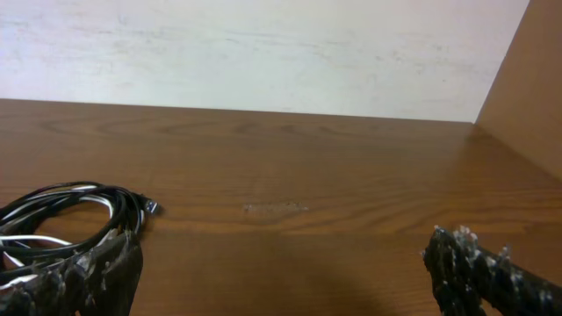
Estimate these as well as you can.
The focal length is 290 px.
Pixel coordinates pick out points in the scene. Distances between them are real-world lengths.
distance from the point at (397, 292) to the point at (210, 49) is roughly 50 cm
The point at (397, 292) lies at roughly 28 cm from the camera.
Straight-line distance, the point at (368, 89) to the point at (255, 89): 25 cm.
The scene depth at the point at (291, 204) is 37 cm.
The point at (368, 89) lies at roughly 62 cm from the camera.
From the point at (291, 204) to the point at (190, 15) it is 39 cm.
Measured from the camera, the closer of the point at (255, 89) and the point at (190, 15) is the point at (190, 15).
The camera sees the point at (84, 86) at a depth of 56 cm.
